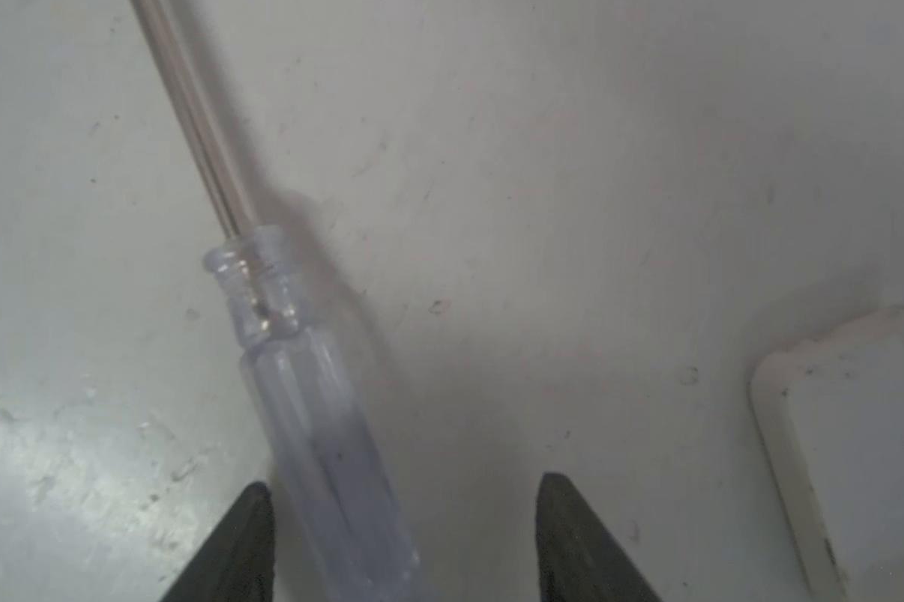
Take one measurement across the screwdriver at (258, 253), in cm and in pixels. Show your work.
True size ~ 1.5 cm
Endpoints: (210, 272), (287, 243)
Apparent size = sqrt((287 - 210)**2 + (272 - 243)**2) = 82 px
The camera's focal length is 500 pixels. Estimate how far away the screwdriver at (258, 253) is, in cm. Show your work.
Distance = focal length * true size / apparent size = 500 * 1.5 / 82 = 9.1 cm
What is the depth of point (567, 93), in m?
0.10
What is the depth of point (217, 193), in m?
0.09
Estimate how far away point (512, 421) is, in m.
0.10
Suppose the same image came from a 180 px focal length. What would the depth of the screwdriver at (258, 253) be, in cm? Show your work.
Distance = focal length * true size / apparent size = 180 * 1.5 / 82 = 3.3 cm
